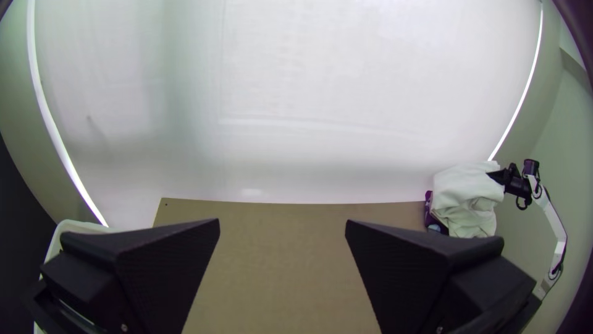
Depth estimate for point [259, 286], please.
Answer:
Maybe 17.3 in.
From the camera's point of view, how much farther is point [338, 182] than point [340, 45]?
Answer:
11.2 in, approximately.
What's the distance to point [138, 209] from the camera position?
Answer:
25.6 in, roughly.
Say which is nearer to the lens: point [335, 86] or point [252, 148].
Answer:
Pretty sure it's point [335, 86].
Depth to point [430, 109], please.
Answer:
About 19.9 in.
